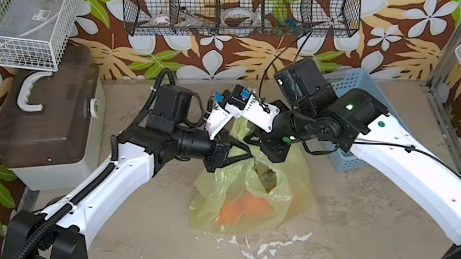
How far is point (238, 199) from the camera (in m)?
0.833
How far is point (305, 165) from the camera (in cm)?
84.9
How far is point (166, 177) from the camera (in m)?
1.014
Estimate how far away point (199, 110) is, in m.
0.700
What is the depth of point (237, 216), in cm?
85.0
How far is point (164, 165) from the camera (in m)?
0.647
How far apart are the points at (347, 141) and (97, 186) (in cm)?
34.6
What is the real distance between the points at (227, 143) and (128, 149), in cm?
18.4
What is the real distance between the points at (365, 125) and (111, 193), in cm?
35.6
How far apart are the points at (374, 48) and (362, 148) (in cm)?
73.2
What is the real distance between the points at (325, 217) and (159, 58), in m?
0.680
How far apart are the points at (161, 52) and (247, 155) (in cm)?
56.3
